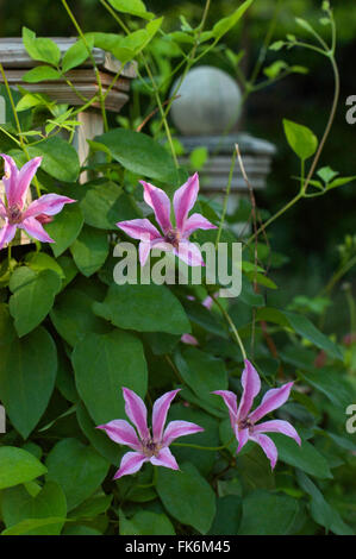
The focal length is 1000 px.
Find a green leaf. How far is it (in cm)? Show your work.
Location: (143, 309)
Edge pixels: (94, 303), (186, 316)
Size in the image = √((186 − 94)² + (316 − 303)²) = 93 px
Real size ≈ 5.7 cm
Distance from the camera = focal length × real size / size in the image = 1000 × 5.7 / 93 = 61.3 cm
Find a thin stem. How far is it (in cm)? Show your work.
Location: (226, 199)
Edge pixels: (216, 249), (235, 151)
Size in the image = √((235 − 216)² + (249 − 151)²) = 100 px
Real size ≈ 6.5 cm
Distance from the camera = focal length × real size / size in the image = 1000 × 6.5 / 100 = 65.0 cm
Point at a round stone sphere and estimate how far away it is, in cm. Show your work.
Location: (206, 102)
Edge pixels: (180, 131), (230, 76)
Size in the image = √((230 − 180)² + (131 − 76)²) = 74 px
Real size ≈ 11.6 cm
Distance from the camera = focal length × real size / size in the image = 1000 × 11.6 / 74 = 156.8 cm
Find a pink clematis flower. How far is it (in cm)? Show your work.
Location: (143, 433)
Edge pixels: (114, 476), (179, 390)
Size in the image = √((179 − 114)² + (476 − 390)²) = 108 px
Real size ≈ 6.1 cm
Distance from the camera = focal length × real size / size in the image = 1000 × 6.1 / 108 = 56.5 cm
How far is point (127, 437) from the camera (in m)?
0.572
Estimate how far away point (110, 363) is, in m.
0.610
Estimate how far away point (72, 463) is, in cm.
60.3
